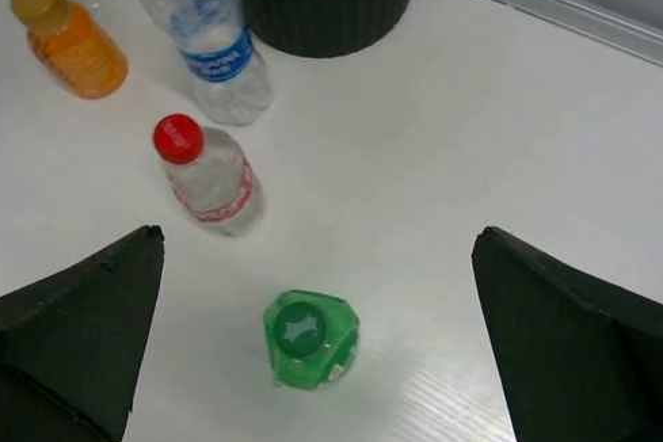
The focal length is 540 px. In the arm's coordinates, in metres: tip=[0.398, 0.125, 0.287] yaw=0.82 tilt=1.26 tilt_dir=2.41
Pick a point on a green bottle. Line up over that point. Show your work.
Green bottle: pixel (311, 339)
Spot straight below the gripper: (341, 318)
Error right in the image ≈ -0.015 m
Error up in the image ≈ -0.014 m
Image right, in the arm's axes = (cos(yaw), sin(yaw)) = (cos(0.82), sin(0.82)) = (0.682, 0.731)
Image up, in the arm's axes = (-sin(yaw), cos(yaw)) = (-0.731, 0.682)
Move = error right × image right + error up × image up = -0.015 × (0.682, 0.731) + (-0.014) × (-0.731, 0.682) = (0.000, -0.021) m
Goal = tip + move = (0.398, 0.125) + (0.000, -0.021) = (0.398, 0.104) m
Distance to move = √(0.000² + (-0.021)²) = 0.021 m
Lined up before moving (within 0.02 m)? 0.021 ≥ 0.02, so no
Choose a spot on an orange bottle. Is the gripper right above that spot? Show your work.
Orange bottle: pixel (72, 41)
Spot straight below the gripper: (341, 318)
Error right in the image ≈ -0.225 m
Error up in the image ≈ 0.236 m
Image right, in the arm's axes = (cos(yaw), sin(yaw)) = (cos(0.82), sin(0.82)) = (0.682, 0.731)
Image up, in the arm's axes = (-sin(yaw), cos(yaw)) = (-0.731, 0.682)
Move = error right × image right + error up × image up = -0.225 × (0.682, 0.731) + 0.236 × (-0.731, 0.682) = (-0.326, -0.004) m
Goal = tip + move = (0.398, 0.125) + (-0.326, -0.004) = (0.072, 0.121) m
Distance to move = √((-0.326)² + (-0.004)²) = 0.326 m
Lined up (within 0.02 m)? 0.326 ≥ 0.02, so no
